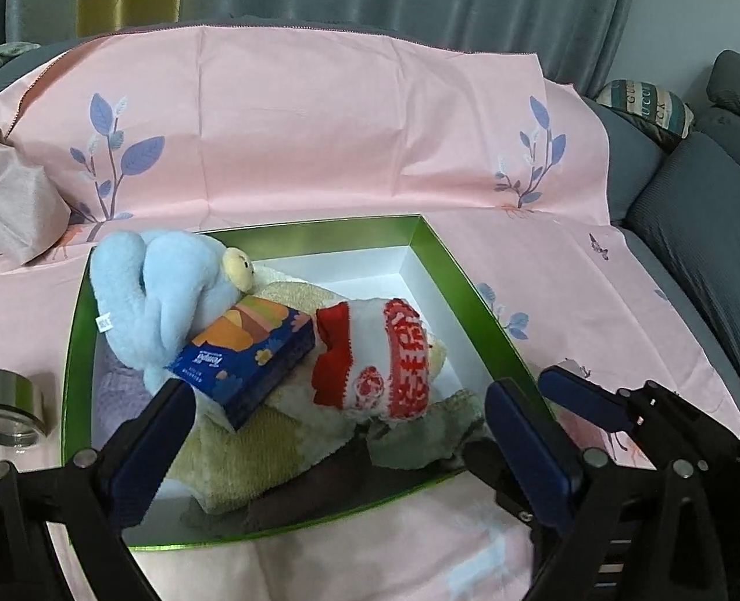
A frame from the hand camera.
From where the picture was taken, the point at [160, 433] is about 7.9 centimeters away.
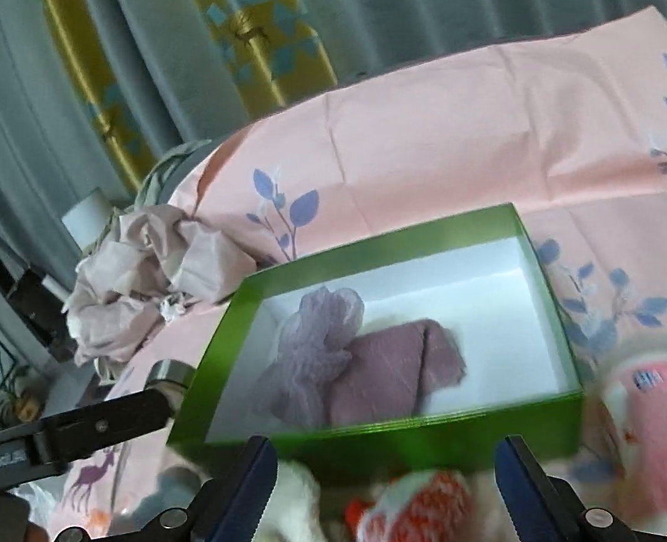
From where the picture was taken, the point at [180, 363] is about 34.8 centimeters away.
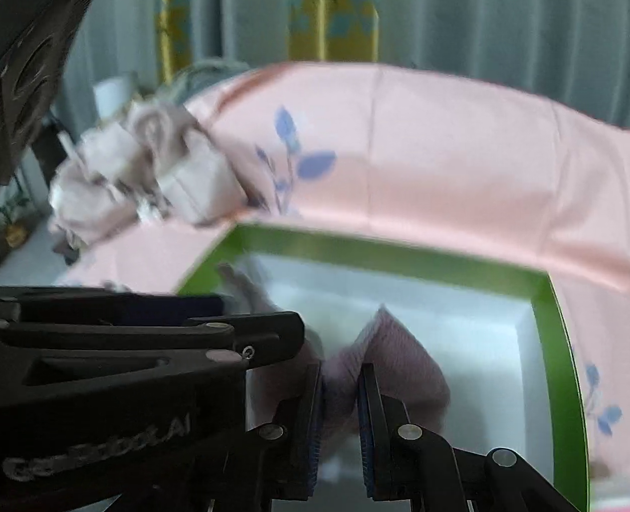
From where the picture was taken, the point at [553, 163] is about 28.4 centimeters away.
